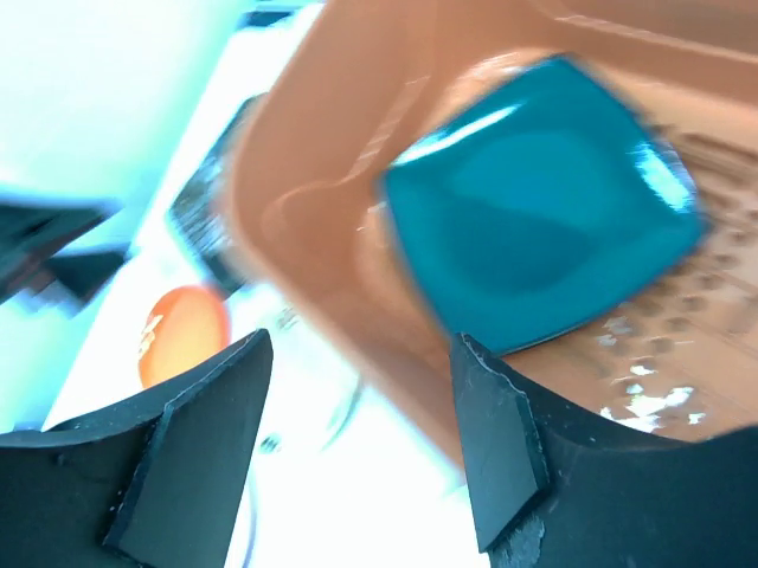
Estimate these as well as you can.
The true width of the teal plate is 17.8 cm.
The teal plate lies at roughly 30.6 cm from the camera.
